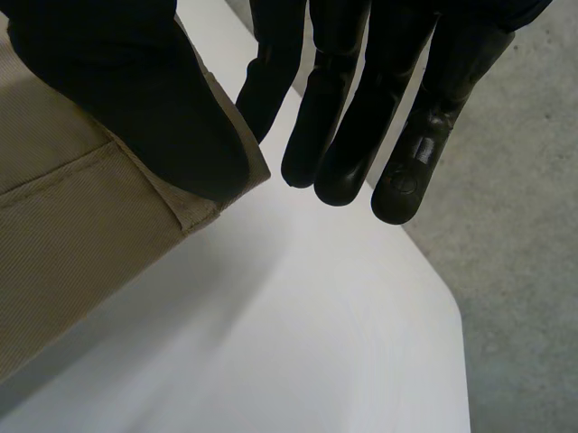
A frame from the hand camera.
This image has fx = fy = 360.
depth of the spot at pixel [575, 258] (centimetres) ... 51.3
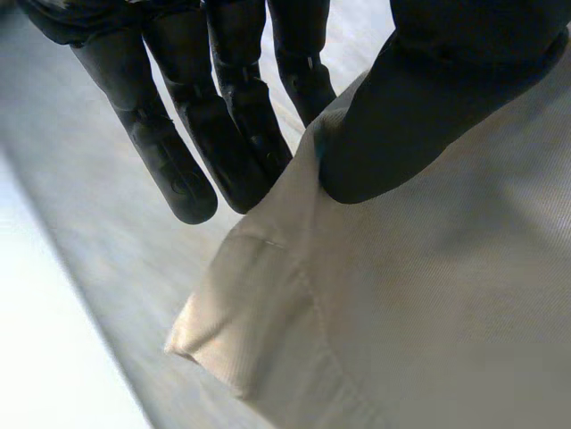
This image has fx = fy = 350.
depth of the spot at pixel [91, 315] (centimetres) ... 72.2
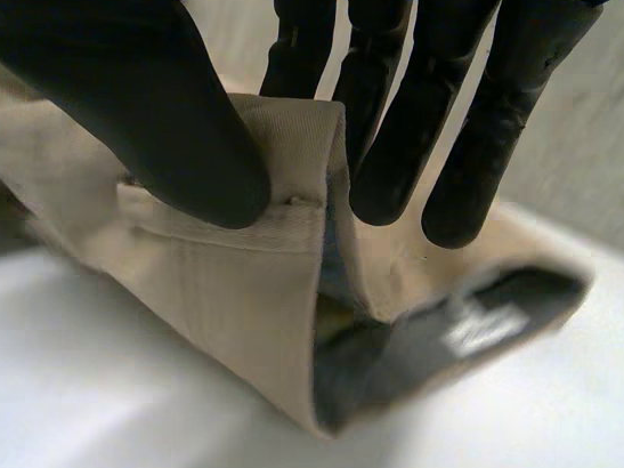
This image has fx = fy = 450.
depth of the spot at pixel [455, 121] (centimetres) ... 60.4
